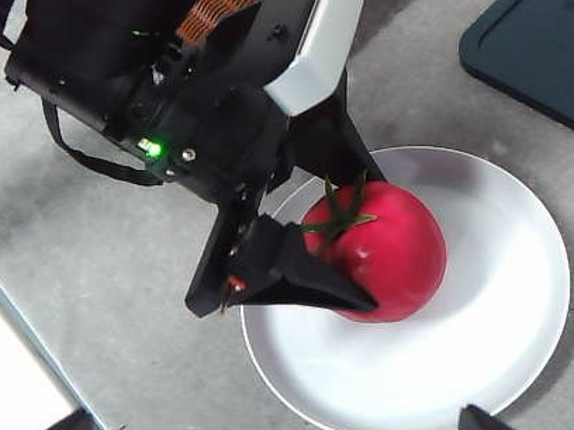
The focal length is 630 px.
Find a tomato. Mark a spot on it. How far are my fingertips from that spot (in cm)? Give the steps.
Where the fingertips would meet: pixel (280, 427), depth ≈ 12.3 cm
Tomato: pixel (372, 231), depth ≈ 31.5 cm
Ahead = object depth - fingertip depth = 31.5 - 12.3 = 19.2 cm
Right of the fingertips ≈ 4.7 cm
Down from the fingertips ≈ -5.2 cm
Straight-line distance = √(ahead² + right² + down²) = √(19.2² + 4.7² + (-5.2)²) = 20.4 cm
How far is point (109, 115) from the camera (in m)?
0.253
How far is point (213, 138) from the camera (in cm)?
26.4
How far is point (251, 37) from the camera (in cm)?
23.6
